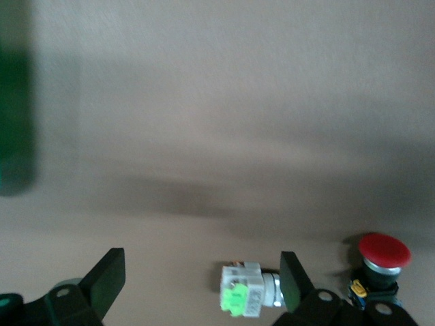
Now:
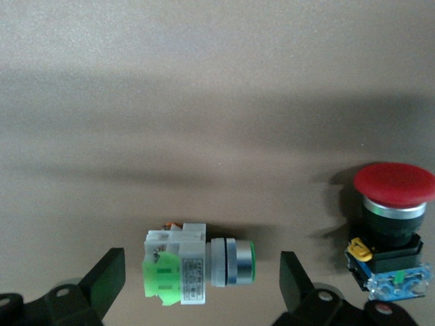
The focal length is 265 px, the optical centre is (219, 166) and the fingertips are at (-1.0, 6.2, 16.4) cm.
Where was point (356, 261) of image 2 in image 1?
[356, 295]
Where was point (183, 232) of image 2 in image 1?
[246, 269]
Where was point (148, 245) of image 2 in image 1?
[227, 277]
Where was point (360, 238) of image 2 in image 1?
[359, 280]
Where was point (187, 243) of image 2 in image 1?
[251, 278]
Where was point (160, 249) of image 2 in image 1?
[235, 281]
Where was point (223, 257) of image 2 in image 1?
[273, 287]
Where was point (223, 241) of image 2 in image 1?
[271, 276]
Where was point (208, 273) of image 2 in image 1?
[264, 297]
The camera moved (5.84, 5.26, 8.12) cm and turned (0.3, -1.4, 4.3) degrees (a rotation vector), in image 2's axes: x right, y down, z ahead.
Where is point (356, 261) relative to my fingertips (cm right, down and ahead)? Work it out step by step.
Match in image 1: (356, 295)
Lens distortion: small
Corrected for the turn = (356, 295) rotated by (-0.3, 1.4, -4.3) degrees = (374, 287)
Shift in y = 287 - 261 = 26 px
Pixels from centre = 287 - 166 = 121 px
Depth = (focal length * move down - pixels from centre * move ahead) / shift = (265 * 5.26 - 121 * 8.12) / 26 = (1393.9 - 982.52) / 26 = 411.38 / 26 = 15.8 cm
Right of the camera = (x - centre x) * depth / focal length = (356 - 219) * 15.8 / 265 = 8.2 cm
Down from the camera = (y - centre y) * depth / focal length = (261 - 166) * 15.8 / 265 = 5.7 cm
From the fingertips = (right, down, depth) - fingertips = (8.2, 5.7, 15.8) - (-1.0, 6.2, 16.4) = (9.2, -0.5, -0.6) cm
Between the fingers? no
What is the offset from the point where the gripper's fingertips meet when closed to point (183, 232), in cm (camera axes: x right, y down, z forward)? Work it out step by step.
Match in image 1: (246, 269)
Lens distortion: small
Corrected for the turn = (246, 269) rotated by (-0.3, 1.4, -4.3) degrees = (260, 268)
Shift in x = 260 - 183 = 77 px
Pixels from centre = 260 - 219 = 41 px
Depth = (focal length * move right - pixels from centre * move ahead) / shift = (265 * 5.84 - 41 * 8.12) / 77 = (1547.6 - 332.92) / 77 = 1214.68 / 77 = 15.8 cm
Right of the camera = (x - centre x) * depth / focal length = (183 - 219) * 15.8 / 265 = -2.1 cm
Down from the camera = (y - centre y) * depth / focal length = (232 - 166) * 15.8 / 265 = 3.9 cm
From the fingertips = (right, down, depth) - fingertips = (-2.1, 3.9, 15.8) - (-1.0, 6.2, 16.4) = (-1.1, -2.3, -0.6) cm
Between the fingers? no
